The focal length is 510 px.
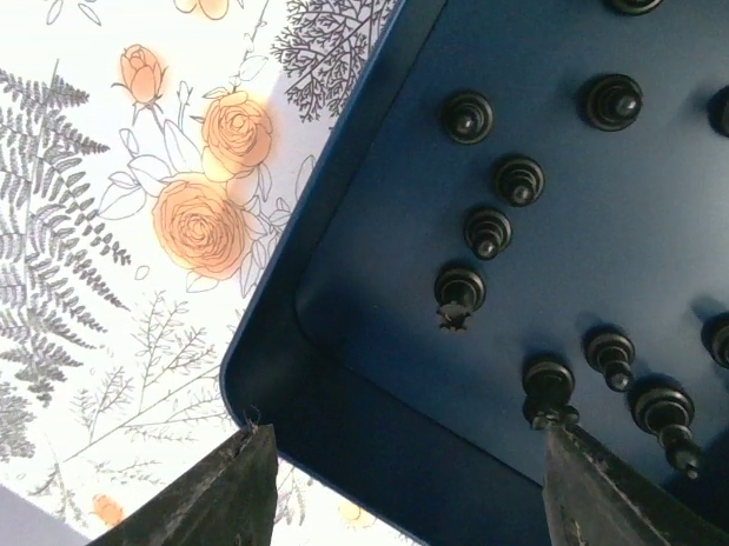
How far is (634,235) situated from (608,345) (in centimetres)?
3.7

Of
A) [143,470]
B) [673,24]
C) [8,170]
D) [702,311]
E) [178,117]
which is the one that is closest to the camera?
[673,24]

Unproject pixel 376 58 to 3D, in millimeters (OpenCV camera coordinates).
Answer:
(3, -44, 104)

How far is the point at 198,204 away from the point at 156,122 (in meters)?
0.032

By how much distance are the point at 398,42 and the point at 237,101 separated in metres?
0.066

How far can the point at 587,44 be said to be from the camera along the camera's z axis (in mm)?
140

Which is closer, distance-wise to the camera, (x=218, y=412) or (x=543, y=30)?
(x=543, y=30)

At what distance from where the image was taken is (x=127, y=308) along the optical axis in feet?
0.731

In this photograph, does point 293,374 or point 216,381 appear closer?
point 293,374

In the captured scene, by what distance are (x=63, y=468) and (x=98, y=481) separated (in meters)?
0.021

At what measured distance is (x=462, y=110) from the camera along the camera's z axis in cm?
13.7

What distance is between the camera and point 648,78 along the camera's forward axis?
0.138 meters

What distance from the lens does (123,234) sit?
210 millimetres

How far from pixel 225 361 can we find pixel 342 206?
0.067 metres

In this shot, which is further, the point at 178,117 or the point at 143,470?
the point at 143,470

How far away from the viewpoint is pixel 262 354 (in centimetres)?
16.3

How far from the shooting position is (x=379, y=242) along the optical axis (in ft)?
0.584

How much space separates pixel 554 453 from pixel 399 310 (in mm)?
102

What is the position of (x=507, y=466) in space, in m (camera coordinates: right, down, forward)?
(0.056, 0.076, 0.196)

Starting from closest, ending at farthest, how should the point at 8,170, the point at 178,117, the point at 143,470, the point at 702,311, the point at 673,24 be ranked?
the point at 673,24 < the point at 702,311 < the point at 178,117 < the point at 8,170 < the point at 143,470

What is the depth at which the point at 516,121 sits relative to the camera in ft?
0.500

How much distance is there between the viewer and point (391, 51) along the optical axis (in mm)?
128

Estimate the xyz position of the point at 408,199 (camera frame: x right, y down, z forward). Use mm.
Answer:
(15, -25, 170)
